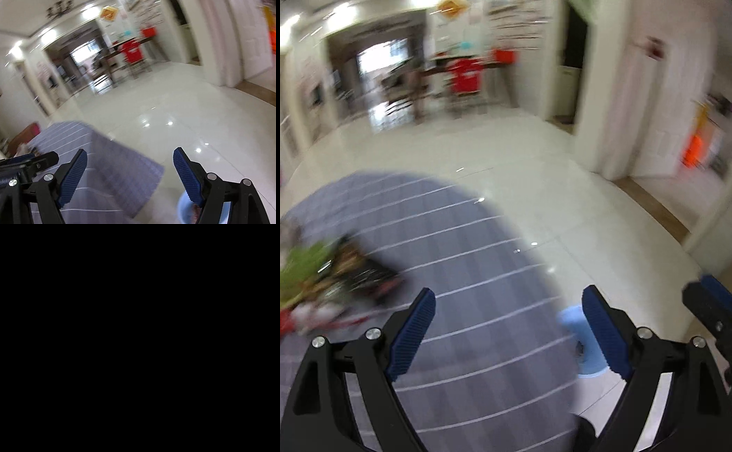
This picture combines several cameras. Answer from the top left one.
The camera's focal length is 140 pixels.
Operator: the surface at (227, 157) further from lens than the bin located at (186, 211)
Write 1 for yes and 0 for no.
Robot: 1
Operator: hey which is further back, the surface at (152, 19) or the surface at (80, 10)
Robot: The surface at (80, 10)
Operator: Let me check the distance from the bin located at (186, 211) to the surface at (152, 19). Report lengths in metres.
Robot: 3.2 metres
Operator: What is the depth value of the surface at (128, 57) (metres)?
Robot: 2.6 metres
